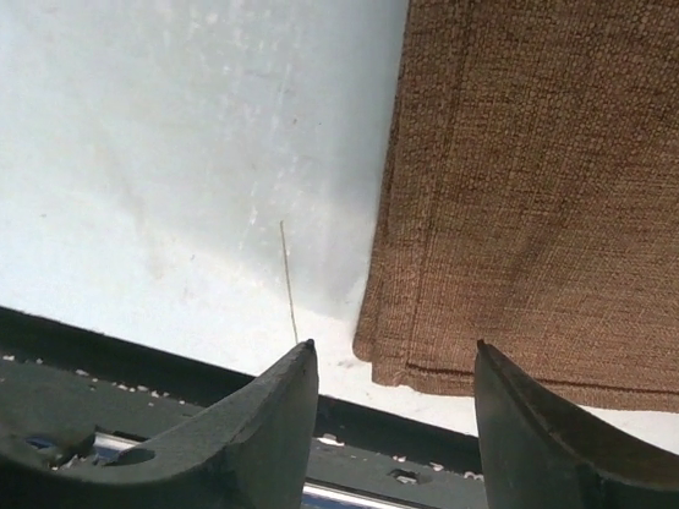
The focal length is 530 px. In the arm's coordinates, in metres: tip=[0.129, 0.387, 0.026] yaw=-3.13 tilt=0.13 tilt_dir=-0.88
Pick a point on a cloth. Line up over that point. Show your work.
Cloth: at (646, 214)
Where the gripper would land: (397, 330)
Offset right in the image: about 0.058 m
Offset up in the image: about 0.045 m
Image right, in the arm's axes = (cos(yaw), sin(yaw)) = (cos(-3.13), sin(-3.13)) = (-1.000, -0.012)
Image up, in the arm's axes = (-sin(yaw), cos(yaw)) = (0.012, -1.000)
Move = offset right * image right + offset up * image up = 0.058 * (-1.000, -0.012) + 0.045 * (0.012, -1.000) = (-0.057, -0.046) m
New position = tip + move = (0.129, 0.387) + (-0.057, -0.046) = (0.072, 0.341) m
Length of the move = sqrt((-0.057)^2 + (-0.046)^2) = 0.073 m
Lined up before the move (within 0.02 m)? 0.073 >= 0.02, so no
